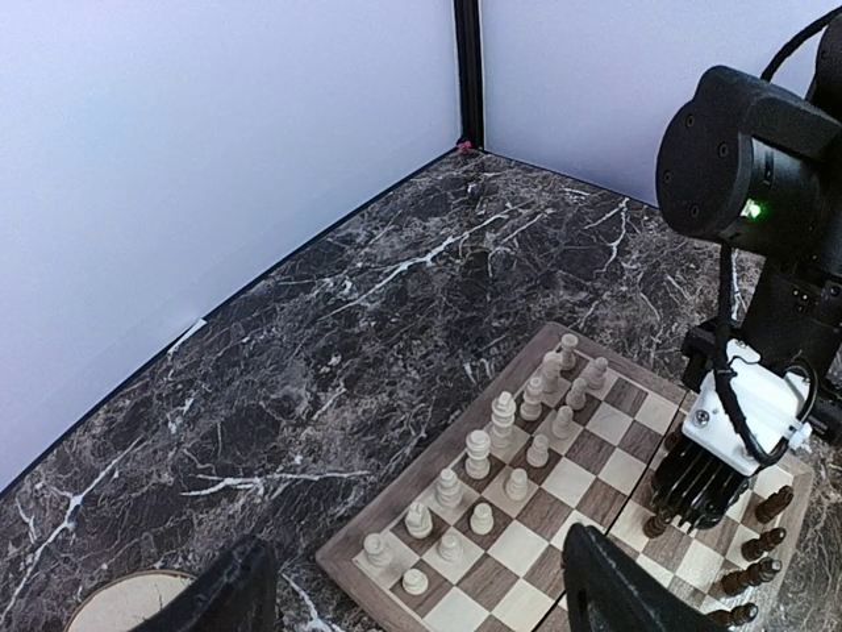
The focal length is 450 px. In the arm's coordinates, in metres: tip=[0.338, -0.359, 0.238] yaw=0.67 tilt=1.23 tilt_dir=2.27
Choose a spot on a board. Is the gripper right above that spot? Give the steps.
Board: at (504, 586)
Spot straight below the gripper: below the image
Offset right in the image ~ 0.037 m
Offset up in the image ~ 0.033 m
Image right, in the arm's axes = (cos(yaw), sin(yaw)) = (cos(0.67), sin(0.67)) = (0.784, 0.621)
Image up, in the arm's axes = (-sin(yaw), cos(yaw)) = (-0.621, 0.784)
Move = offset right * image right + offset up * image up = 0.037 * (0.784, 0.621) + 0.033 * (-0.621, 0.784) = (0.009, 0.049) m
Target = tip + move = (0.338, -0.359) + (0.009, 0.049) = (0.347, -0.310) m
Length of the move = sqrt(0.009**2 + 0.049**2) = 0.050 m
Lined up (within 0.02 m)? 0.050 >= 0.02, so no
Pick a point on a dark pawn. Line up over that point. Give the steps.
Dark pawn: at (761, 545)
Spot straight below the gripper: below the image
Offset right in the image ~ 0.214 m
Offset up in the image ~ 0.018 m
Image right, in the arm's axes = (cos(yaw), sin(yaw)) = (cos(0.67), sin(0.67)) = (0.784, 0.621)
Image up, in the arm's axes = (-sin(yaw), cos(yaw)) = (-0.621, 0.784)
Move = offset right * image right + offset up * image up = 0.214 * (0.784, 0.621) + 0.018 * (-0.621, 0.784) = (0.157, 0.147) m
Target = tip + move = (0.338, -0.359) + (0.157, 0.147) = (0.495, -0.212) m
Length of the move = sqrt(0.157**2 + 0.147**2) = 0.215 m
Lined up to begin with (within 0.02 m)? 0.215 >= 0.02, so no
